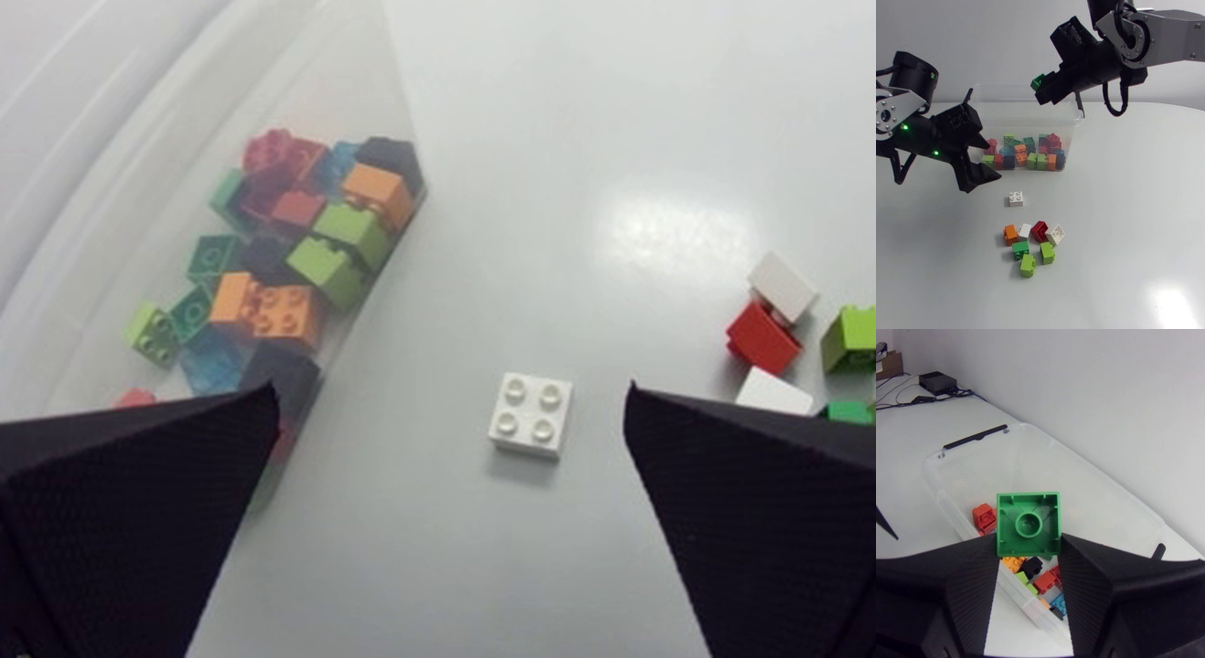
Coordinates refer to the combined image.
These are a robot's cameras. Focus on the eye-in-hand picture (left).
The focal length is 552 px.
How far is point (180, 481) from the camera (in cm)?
6.7
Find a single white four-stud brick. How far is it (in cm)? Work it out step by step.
Location: (531, 411)
Endpoints: (523, 449), (538, 377)
Size in the image = √((538 - 523)² + (449 - 377)²) = 74 px
Physical size ≈ 3.3 cm
Depth = focal length · physical size / size in the image = 552 · 3.3 / 74 = 24.6 cm
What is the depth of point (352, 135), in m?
0.25
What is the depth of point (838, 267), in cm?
24.2
